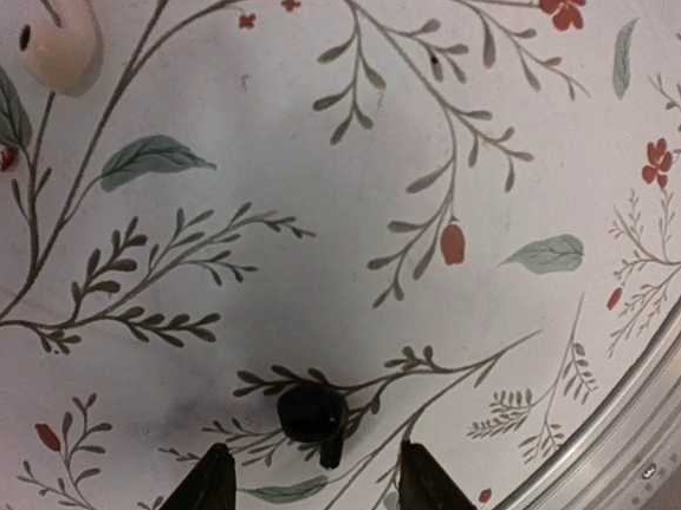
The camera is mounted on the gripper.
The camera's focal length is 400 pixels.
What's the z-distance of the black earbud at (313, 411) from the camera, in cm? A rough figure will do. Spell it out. ten centimetres
